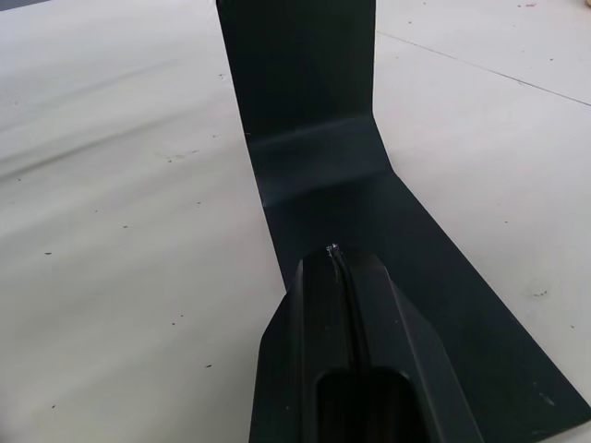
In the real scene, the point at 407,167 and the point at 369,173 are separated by 0.8 inches, point to point.
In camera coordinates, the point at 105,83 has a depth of 9.2 inches.
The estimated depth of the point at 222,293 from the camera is 4.3 inches.
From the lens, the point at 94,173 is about 6.4 inches away.
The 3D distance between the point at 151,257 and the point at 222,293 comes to 1.2 inches.
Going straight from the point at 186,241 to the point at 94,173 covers 2.7 inches.
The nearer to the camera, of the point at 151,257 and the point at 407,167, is the point at 151,257.
